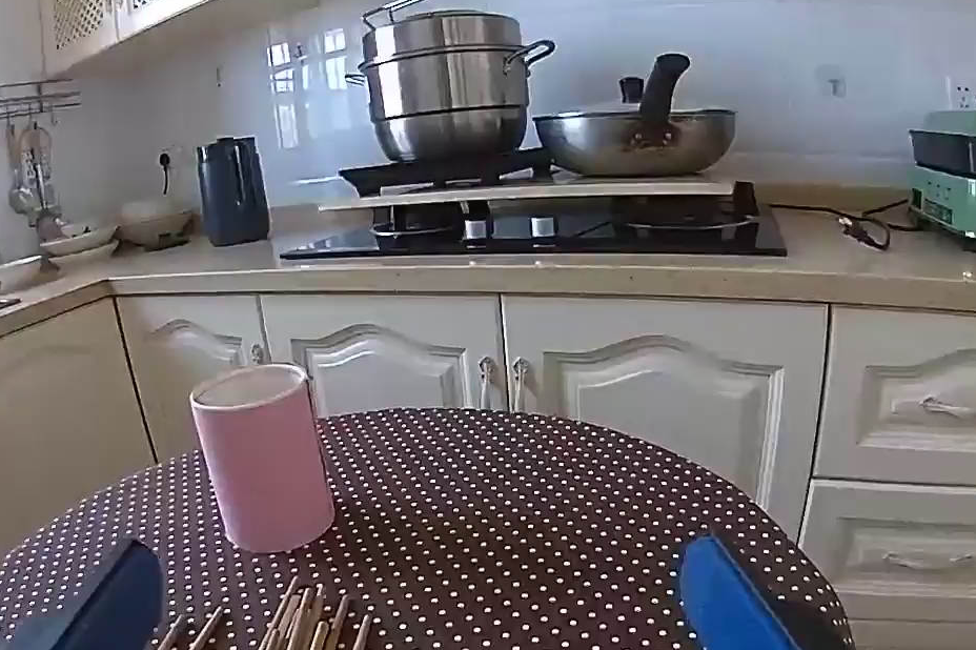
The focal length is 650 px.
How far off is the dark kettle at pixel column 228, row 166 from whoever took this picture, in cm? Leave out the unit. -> 128.9
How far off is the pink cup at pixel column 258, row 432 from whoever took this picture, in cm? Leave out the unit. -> 39.6
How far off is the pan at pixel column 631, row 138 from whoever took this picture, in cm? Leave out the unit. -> 80.5
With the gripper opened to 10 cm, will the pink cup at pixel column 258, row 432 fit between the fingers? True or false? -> True.
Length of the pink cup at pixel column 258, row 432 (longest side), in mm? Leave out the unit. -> 133
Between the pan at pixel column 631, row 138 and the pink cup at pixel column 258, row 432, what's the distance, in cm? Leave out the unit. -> 65.4
